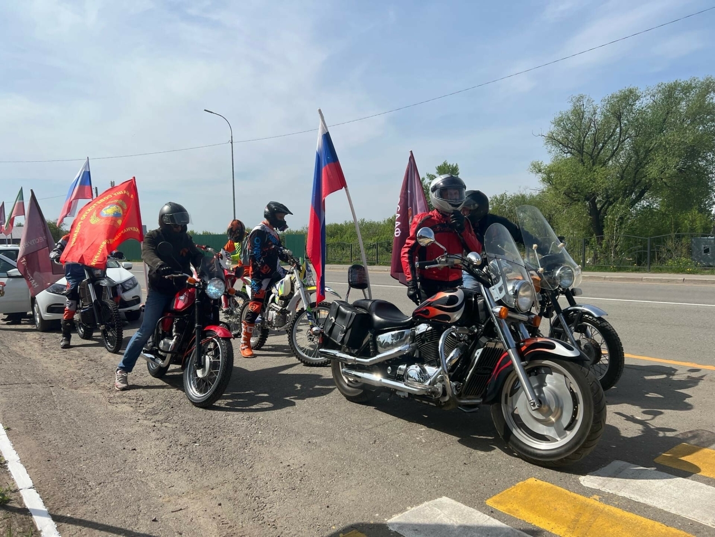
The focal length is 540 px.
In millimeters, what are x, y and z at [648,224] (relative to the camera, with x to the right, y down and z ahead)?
(15389, -2351, 28406)

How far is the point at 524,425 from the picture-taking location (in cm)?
367

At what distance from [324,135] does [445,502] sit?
537 centimetres

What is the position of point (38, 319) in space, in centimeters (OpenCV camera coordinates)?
(-555, 88, 934)

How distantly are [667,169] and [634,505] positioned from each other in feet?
93.2

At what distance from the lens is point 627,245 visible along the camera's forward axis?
2270cm

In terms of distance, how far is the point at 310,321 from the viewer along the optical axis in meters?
6.52

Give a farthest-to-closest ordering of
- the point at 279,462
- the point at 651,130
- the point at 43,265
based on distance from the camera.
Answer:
1. the point at 651,130
2. the point at 43,265
3. the point at 279,462

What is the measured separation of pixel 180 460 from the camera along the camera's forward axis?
3822 millimetres

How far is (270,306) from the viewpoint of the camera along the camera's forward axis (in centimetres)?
726

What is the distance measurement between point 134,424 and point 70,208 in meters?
9.89

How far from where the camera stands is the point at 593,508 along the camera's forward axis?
300 centimetres

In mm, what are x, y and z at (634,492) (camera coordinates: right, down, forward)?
(1629, 1314, 3152)

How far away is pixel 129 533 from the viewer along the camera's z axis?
2857 mm

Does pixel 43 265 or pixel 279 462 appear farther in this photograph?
pixel 43 265

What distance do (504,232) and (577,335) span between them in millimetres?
1957

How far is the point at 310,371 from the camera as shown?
633 cm

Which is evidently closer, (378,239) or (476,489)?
(476,489)

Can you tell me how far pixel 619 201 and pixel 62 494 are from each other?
30242mm

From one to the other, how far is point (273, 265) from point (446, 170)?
31.0m

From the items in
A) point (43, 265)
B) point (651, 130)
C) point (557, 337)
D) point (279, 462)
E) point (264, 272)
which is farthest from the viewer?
point (651, 130)

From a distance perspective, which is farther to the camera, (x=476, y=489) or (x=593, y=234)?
(x=593, y=234)

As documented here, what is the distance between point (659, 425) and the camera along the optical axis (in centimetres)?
427
